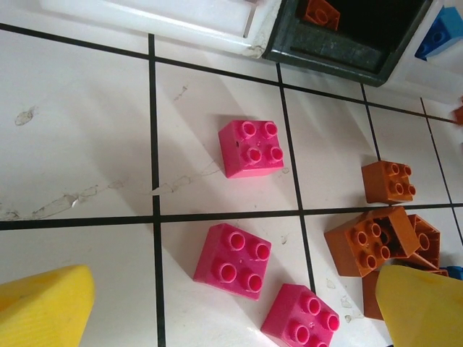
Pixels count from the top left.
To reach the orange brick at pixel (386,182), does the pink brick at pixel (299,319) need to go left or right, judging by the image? right
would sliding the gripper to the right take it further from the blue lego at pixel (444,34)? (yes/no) no
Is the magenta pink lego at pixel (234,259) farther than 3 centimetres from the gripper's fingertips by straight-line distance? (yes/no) yes
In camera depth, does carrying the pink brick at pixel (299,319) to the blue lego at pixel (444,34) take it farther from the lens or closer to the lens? farther
